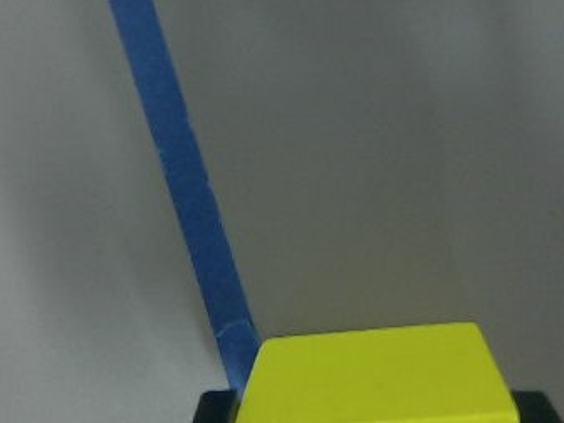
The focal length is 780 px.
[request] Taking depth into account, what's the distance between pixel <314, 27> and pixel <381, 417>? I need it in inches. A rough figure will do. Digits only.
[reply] 3
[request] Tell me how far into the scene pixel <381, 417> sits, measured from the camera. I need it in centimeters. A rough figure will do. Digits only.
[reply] 14
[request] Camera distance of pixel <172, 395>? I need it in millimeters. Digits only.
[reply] 192
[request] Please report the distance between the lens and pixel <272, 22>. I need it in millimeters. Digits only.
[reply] 173
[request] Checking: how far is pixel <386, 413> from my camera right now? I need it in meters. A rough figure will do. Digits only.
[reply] 0.14
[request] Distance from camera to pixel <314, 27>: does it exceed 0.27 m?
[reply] no
